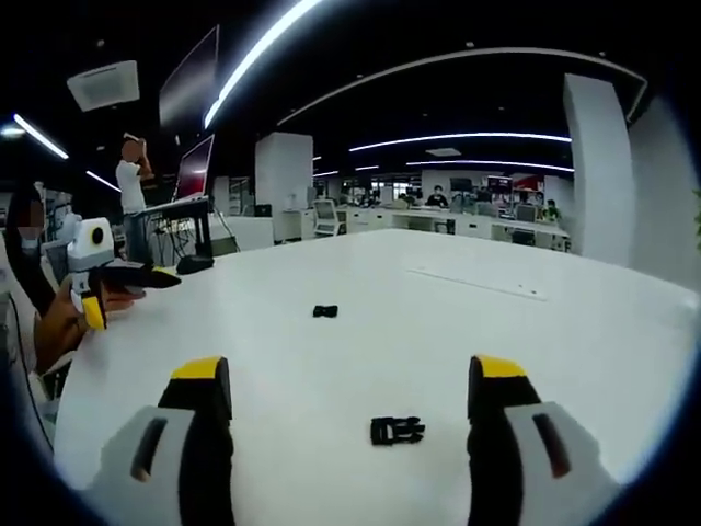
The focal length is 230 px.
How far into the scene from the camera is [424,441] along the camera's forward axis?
0.343 feet

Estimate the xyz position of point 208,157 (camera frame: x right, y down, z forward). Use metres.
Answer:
(-0.525, -0.391, 0.679)

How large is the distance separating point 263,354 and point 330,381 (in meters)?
0.074

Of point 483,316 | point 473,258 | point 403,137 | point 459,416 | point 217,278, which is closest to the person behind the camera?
point 459,416

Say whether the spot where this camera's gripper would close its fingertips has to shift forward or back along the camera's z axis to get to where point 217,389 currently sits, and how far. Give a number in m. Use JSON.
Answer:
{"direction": "back", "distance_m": 0.056}

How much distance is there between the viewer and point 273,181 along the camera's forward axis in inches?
175.75

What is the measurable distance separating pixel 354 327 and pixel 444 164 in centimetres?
536.8

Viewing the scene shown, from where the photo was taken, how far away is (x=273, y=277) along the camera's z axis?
41.5cm

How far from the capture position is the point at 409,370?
0.174 meters

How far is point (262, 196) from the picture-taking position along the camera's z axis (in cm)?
477.4

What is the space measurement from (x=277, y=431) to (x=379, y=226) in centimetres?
299.1

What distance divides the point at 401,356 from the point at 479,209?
3.511m

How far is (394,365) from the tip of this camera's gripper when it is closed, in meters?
0.070

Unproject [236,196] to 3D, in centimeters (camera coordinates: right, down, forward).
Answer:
(-270.4, -156.0, 487.9)

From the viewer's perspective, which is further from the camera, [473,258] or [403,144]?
[403,144]

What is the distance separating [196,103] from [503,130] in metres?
4.732

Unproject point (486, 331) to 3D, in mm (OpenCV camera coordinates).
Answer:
(154, 78, 218)

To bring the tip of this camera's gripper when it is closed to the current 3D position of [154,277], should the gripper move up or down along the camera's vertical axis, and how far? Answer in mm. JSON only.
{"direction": "up", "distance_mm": 33}

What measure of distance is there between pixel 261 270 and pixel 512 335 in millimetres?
455

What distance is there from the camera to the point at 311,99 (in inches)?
125.80

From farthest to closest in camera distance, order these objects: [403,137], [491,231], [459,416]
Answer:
[403,137]
[491,231]
[459,416]

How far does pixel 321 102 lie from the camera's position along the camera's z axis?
339.8 cm

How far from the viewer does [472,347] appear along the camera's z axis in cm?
19.4

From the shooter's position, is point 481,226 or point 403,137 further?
point 403,137

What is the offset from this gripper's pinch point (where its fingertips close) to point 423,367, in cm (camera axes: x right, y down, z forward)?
(5.2, 3.5, 4.8)

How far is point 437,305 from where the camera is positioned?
292 millimetres
